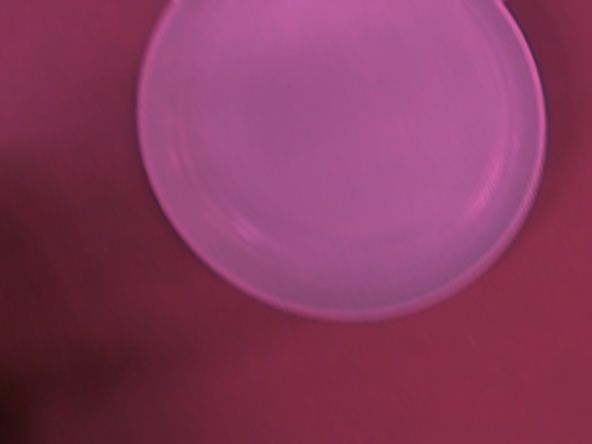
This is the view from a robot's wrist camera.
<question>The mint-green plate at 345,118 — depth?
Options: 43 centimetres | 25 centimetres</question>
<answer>43 centimetres</answer>
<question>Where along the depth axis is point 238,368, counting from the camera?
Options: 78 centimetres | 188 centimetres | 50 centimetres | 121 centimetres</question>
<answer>50 centimetres</answer>
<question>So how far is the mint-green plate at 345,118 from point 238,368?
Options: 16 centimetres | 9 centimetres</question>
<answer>16 centimetres</answer>
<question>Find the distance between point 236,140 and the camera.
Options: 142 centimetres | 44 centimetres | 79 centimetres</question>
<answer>44 centimetres</answer>
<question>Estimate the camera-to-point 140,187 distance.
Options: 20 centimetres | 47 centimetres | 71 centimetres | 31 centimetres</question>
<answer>47 centimetres</answer>
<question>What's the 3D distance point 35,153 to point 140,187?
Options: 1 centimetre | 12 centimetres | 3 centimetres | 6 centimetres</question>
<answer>6 centimetres</answer>
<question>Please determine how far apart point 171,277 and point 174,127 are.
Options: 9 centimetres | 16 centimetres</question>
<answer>9 centimetres</answer>
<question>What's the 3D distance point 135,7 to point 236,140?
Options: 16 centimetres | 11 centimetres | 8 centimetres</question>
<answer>8 centimetres</answer>
